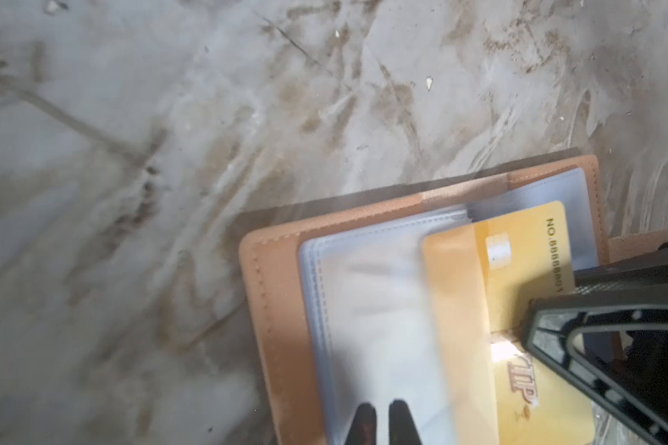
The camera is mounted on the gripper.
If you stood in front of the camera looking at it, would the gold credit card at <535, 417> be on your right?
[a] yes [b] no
b
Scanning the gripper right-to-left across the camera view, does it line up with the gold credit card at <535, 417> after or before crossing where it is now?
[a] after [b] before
b
